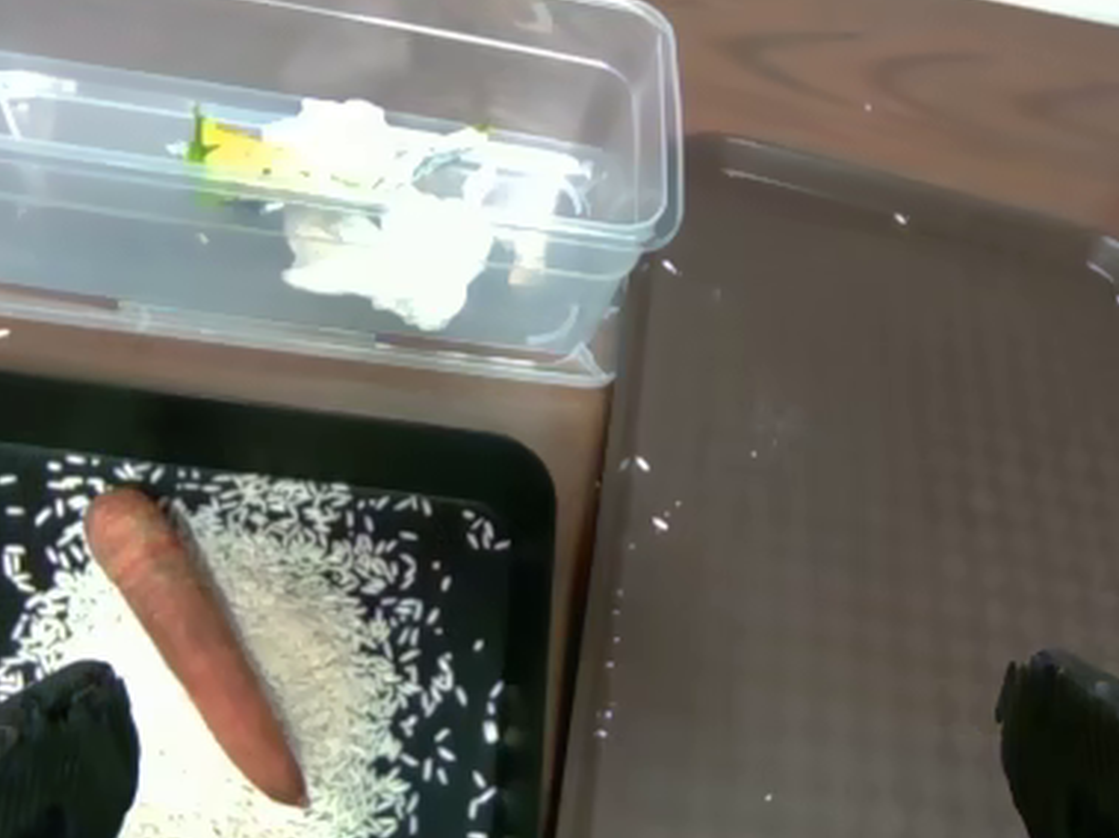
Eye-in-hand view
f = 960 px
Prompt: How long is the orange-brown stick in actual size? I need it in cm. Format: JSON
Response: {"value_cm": 12.1}

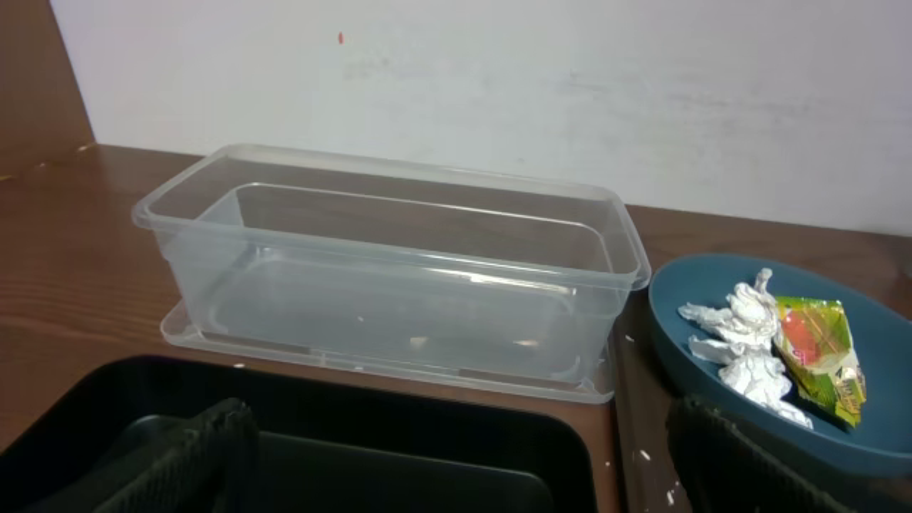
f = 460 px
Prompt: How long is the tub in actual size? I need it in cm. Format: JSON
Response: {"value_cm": 28.7}

